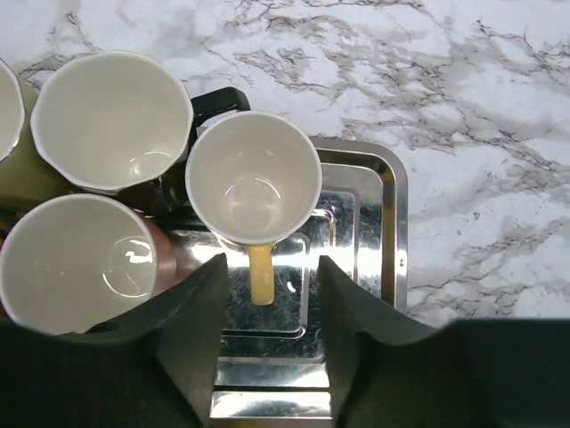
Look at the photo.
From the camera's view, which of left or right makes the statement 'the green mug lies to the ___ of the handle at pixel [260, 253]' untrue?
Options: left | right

right

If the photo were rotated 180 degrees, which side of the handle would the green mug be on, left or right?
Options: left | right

right

